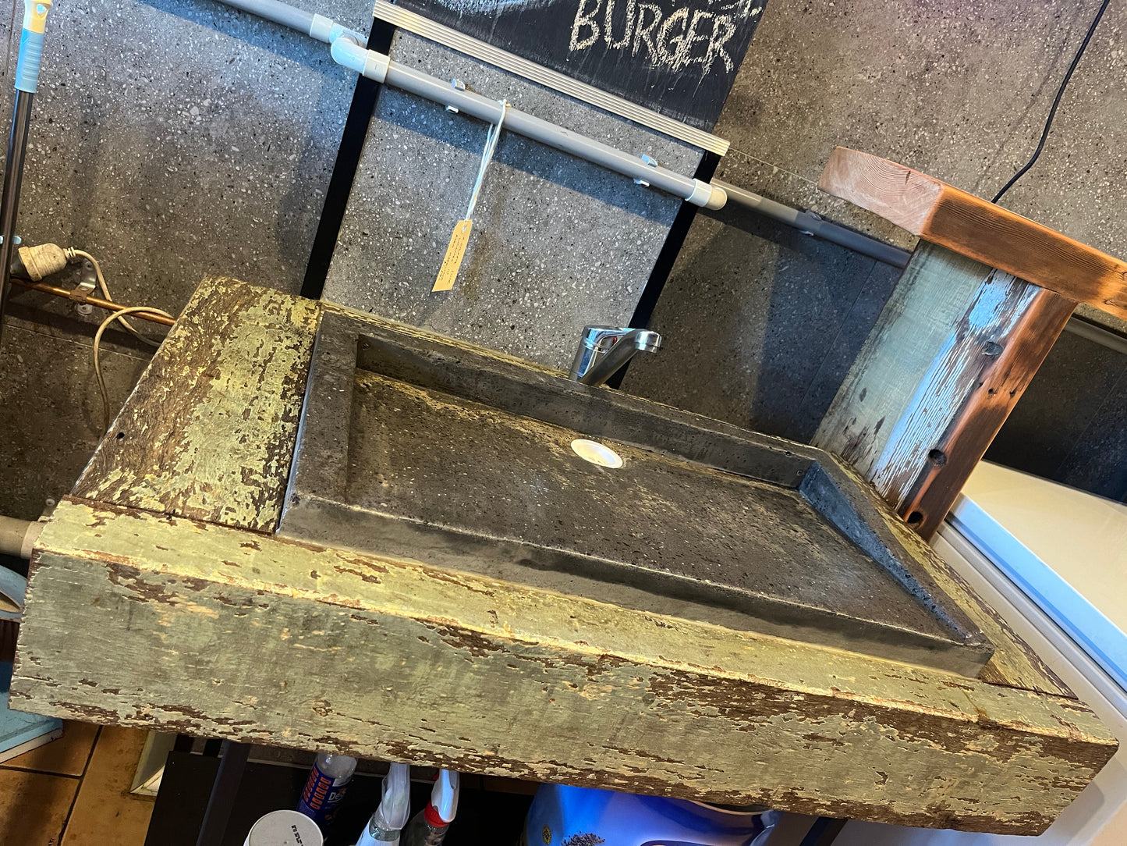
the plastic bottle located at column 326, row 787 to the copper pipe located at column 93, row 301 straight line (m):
0.8
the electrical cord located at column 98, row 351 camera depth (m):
1.4
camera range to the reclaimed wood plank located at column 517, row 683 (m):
0.9
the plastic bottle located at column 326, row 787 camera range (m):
1.3
